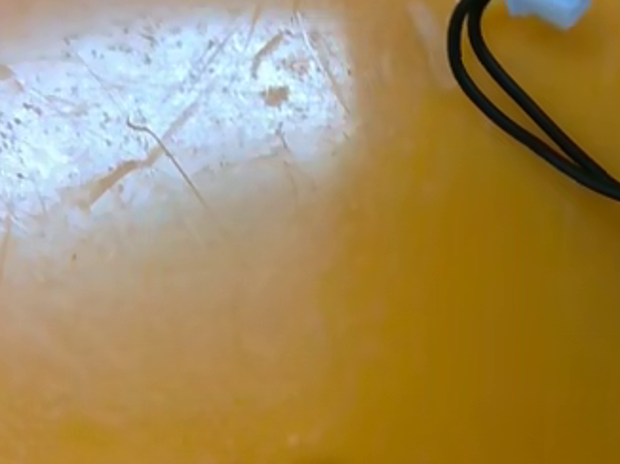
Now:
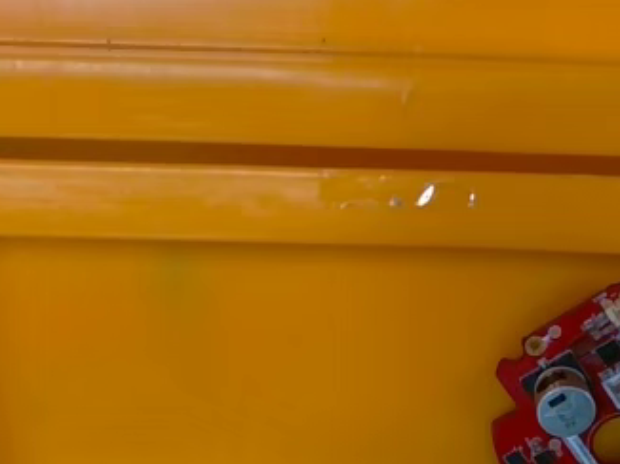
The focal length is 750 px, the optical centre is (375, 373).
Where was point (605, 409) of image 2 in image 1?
out of view
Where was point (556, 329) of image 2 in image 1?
out of view
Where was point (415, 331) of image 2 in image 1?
out of view
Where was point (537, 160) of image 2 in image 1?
out of view
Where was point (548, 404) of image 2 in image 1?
out of view
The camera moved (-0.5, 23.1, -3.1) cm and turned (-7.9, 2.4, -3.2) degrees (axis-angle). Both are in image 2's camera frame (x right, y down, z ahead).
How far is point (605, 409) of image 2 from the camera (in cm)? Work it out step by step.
In image 1: out of view, so can't triangulate
Depth by eye: about 22.2 cm
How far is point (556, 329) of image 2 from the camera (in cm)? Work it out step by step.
In image 1: out of view, so can't triangulate
Depth by eye: about 21.5 cm
